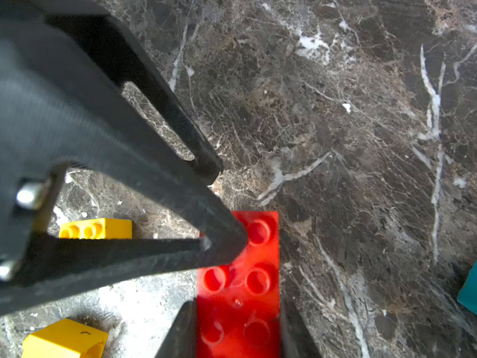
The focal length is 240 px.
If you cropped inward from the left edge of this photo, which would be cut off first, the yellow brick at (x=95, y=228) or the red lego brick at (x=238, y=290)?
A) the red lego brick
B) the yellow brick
B) the yellow brick

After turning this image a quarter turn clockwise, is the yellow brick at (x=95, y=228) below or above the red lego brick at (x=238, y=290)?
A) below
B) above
B) above

